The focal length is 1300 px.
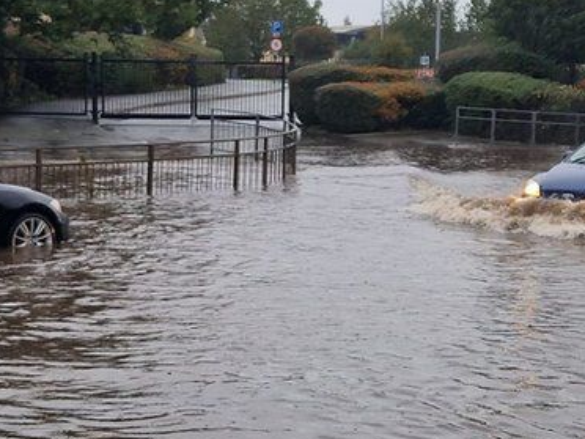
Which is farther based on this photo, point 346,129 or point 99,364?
point 346,129

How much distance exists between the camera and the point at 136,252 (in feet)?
45.8

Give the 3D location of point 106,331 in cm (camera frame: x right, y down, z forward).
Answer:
(-139, 83, 973)

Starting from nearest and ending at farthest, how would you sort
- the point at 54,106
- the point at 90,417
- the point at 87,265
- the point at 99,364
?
the point at 90,417, the point at 99,364, the point at 87,265, the point at 54,106

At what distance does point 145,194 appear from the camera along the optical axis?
19.8 meters

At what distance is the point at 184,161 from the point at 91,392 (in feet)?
44.3

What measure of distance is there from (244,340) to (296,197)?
10.9 metres

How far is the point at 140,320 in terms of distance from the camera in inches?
402

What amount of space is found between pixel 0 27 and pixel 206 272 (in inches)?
860

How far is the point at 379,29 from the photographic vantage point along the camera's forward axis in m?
76.7

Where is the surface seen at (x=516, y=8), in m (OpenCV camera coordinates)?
(7.22, -6.80, 42.07)

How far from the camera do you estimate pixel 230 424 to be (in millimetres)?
7151

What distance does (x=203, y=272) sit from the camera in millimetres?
12699

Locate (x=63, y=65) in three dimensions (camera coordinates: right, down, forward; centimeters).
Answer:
(-654, -440, 3681)

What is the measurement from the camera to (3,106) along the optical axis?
34.0 metres

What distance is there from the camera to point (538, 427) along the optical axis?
7.29m

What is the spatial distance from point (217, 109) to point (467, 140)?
335 inches

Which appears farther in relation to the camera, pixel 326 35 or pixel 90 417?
pixel 326 35

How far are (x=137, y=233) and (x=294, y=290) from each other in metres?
4.21

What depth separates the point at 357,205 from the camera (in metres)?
19.5

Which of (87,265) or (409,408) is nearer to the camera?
(409,408)

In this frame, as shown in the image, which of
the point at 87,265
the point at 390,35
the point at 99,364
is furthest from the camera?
the point at 390,35

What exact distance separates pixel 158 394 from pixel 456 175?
60.8ft
